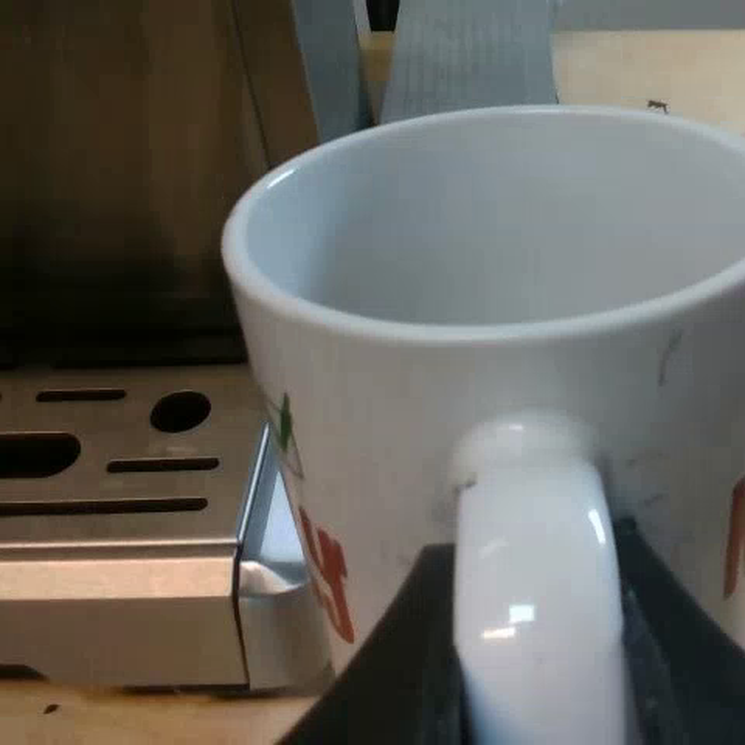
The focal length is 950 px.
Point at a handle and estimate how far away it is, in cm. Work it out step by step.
Pixel: (539, 621)
Edge pixels: (454, 579), (617, 577)
Apparent size = √((617 − 454)² + (579 − 577)²) = 163 px
Actual size ≈ 1.6 cm
Depth = focal length × actual size ÷ apparent size = 950 × 1.6 ÷ 163 = 9.3 cm
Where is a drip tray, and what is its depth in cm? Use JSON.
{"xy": [152, 570], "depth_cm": 27.2}
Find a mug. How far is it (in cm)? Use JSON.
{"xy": [516, 311], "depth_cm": 18.0}
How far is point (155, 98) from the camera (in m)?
0.299
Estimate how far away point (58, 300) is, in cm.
35.1
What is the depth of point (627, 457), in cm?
11.8
